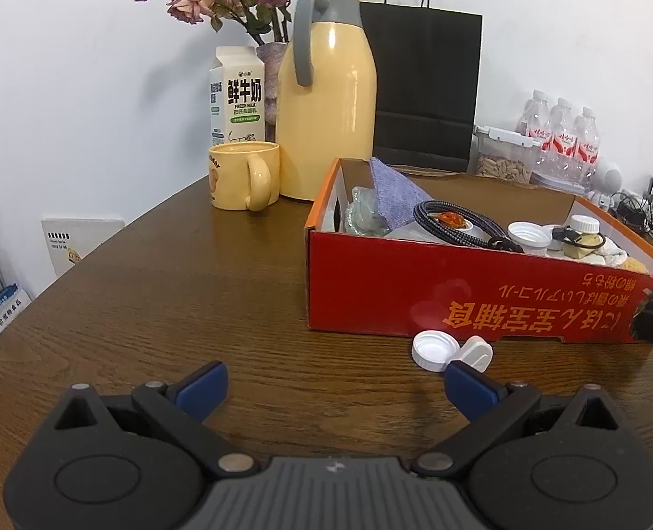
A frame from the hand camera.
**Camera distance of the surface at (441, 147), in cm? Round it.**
53 centimeters

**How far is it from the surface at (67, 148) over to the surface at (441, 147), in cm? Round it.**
98 centimeters

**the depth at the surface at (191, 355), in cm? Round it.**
20 centimeters

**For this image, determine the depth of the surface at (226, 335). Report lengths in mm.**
216 millimeters

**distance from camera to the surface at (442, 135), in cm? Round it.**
52 centimeters

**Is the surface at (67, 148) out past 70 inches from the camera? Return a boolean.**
false

